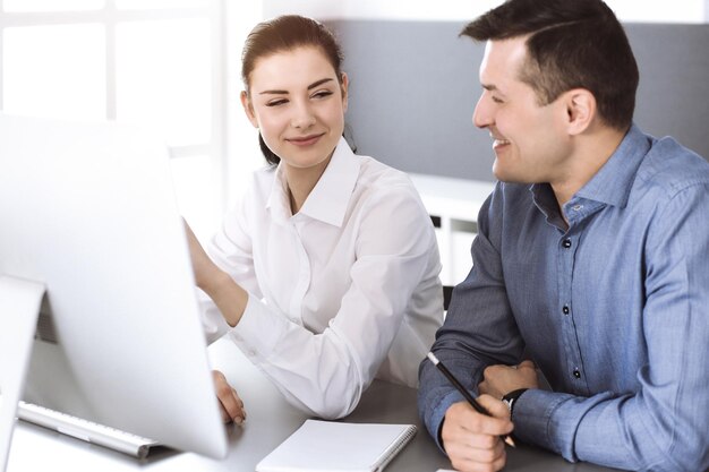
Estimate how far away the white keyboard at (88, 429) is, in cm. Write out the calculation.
Edges: (17, 408), (149, 450)
Actual size ≈ 22.8 cm
Size in pixels = √((149 − 17)² + (450 − 408)²) = 139 px
Focal length ≈ 1050 px
Depth = focal length × actual size ÷ size in pixels = 1050 × 22.8 ÷ 139 = 172.2 cm
